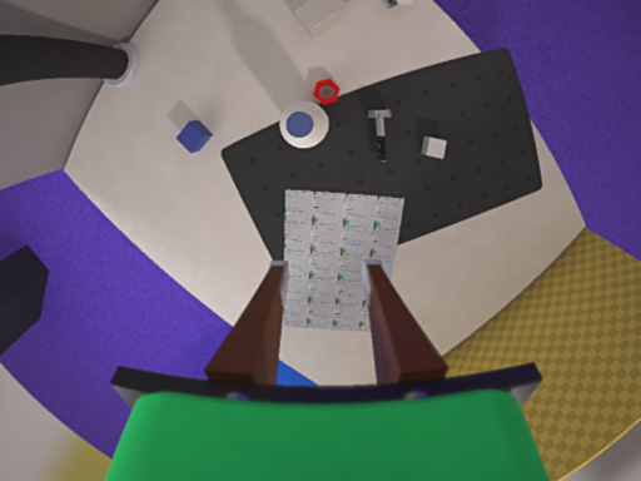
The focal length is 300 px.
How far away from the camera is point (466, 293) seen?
59.5 centimetres

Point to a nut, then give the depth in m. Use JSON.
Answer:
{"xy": [322, 84], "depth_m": 0.438}

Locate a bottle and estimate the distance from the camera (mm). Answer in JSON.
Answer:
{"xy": [304, 124], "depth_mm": 318}

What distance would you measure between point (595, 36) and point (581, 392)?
160.9cm

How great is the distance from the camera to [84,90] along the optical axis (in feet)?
1.413

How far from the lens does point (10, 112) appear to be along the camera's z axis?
0.915ft

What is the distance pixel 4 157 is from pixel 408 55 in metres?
0.745

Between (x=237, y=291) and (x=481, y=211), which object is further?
(x=237, y=291)

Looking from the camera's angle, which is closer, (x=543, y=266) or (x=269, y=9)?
(x=269, y=9)

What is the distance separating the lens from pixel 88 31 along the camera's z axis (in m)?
0.322

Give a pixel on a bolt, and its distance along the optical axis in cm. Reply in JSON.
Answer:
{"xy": [379, 130], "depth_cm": 45.7}

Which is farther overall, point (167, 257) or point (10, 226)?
point (10, 226)

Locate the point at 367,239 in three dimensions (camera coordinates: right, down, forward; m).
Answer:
(0.086, -0.001, 0.557)

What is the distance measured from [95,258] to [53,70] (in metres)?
1.465

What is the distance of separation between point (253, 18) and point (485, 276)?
2.188 feet

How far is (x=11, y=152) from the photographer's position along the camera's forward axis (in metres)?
0.336

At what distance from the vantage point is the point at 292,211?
54.2 centimetres

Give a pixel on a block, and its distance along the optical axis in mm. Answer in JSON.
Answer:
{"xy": [433, 147], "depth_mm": 458}

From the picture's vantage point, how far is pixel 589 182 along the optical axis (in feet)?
3.581

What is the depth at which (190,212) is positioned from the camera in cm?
55.1

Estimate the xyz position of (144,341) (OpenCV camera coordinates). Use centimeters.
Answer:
(-106.7, 61.1, 156.7)
